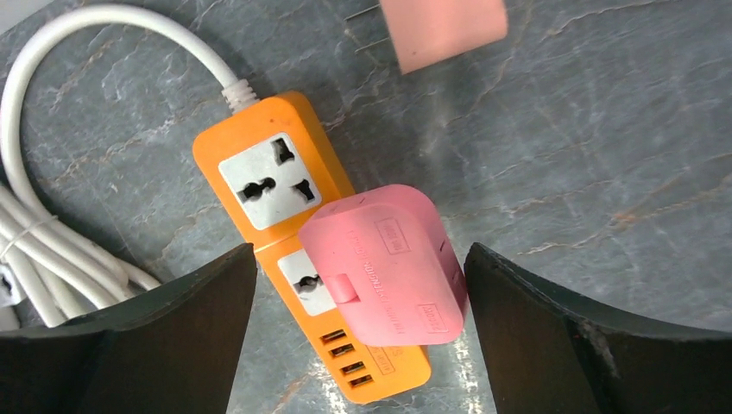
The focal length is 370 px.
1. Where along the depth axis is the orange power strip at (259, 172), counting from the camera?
~15.5 centimeters
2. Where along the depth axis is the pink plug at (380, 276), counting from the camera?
~14.0 centimeters
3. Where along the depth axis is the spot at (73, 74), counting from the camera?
~17.5 centimeters
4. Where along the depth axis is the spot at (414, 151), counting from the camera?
~18.0 centimeters
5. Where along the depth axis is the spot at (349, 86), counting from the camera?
~17.1 centimeters
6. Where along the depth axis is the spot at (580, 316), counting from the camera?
~7.6 centimeters
